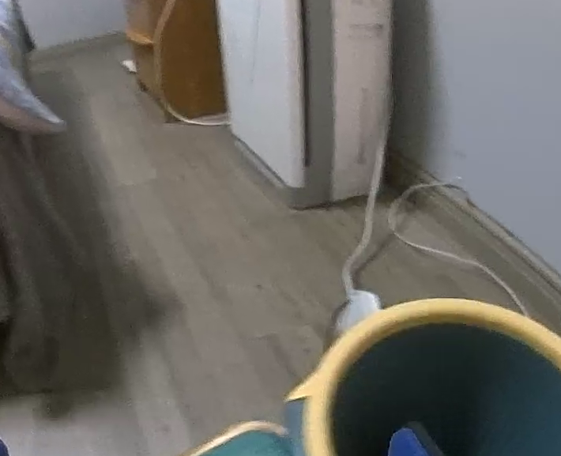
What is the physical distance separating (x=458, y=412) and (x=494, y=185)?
21.14 inches

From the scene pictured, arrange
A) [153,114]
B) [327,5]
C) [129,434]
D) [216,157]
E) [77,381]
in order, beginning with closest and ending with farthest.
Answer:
1. [129,434]
2. [77,381]
3. [327,5]
4. [216,157]
5. [153,114]

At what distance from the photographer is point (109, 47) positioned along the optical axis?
8.947ft

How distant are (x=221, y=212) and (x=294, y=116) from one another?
0.260m

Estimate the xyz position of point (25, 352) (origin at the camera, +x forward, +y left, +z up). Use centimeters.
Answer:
(61.1, 36.3, -17.2)

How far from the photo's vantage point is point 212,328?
0.743m

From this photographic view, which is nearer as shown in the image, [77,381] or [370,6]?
[77,381]

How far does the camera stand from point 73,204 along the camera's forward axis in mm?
1083

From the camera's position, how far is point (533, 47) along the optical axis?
0.676 meters

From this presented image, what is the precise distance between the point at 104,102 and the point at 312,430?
1.710 m

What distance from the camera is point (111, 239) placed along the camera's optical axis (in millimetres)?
955

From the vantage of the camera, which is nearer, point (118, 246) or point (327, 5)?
point (327, 5)

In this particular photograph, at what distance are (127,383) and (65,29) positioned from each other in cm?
270.8

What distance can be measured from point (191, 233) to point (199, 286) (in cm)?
17.0

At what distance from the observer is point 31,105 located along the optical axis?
590 millimetres

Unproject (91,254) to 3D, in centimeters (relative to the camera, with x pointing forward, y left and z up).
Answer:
(90.8, 37.1, -4.6)

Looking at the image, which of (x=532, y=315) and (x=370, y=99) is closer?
(x=532, y=315)

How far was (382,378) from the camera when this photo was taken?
0.397m

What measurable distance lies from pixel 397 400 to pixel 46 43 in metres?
2.992

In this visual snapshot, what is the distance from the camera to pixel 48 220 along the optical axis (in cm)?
68.5

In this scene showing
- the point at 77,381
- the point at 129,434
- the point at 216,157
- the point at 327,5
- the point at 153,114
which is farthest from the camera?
the point at 153,114

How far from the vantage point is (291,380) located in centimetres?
65.9

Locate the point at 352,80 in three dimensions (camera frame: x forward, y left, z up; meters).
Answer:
(0.933, -0.149, 0.294)
